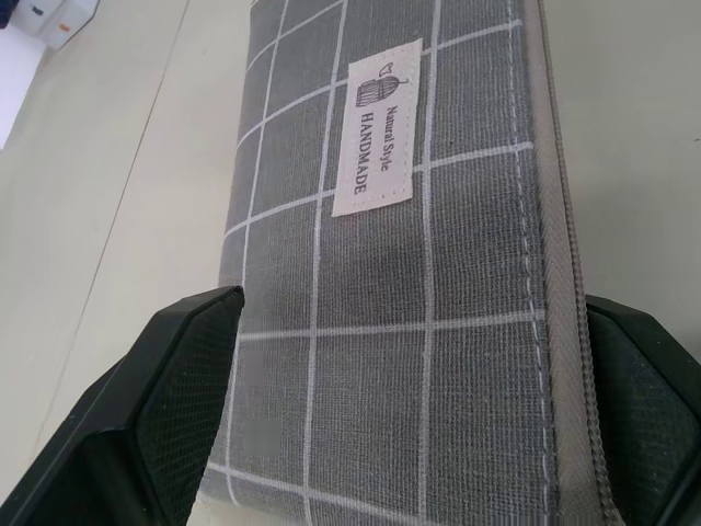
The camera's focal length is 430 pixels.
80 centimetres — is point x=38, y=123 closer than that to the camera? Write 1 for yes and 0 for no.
1
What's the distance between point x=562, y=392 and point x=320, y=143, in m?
Close to 0.09 metres.
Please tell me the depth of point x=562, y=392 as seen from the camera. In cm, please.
Its depth is about 8 centimetres.
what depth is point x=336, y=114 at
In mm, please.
Somewhere near 129 millimetres.
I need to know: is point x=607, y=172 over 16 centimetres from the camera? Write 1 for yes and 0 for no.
0
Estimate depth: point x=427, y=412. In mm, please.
About 90 millimetres from the camera.
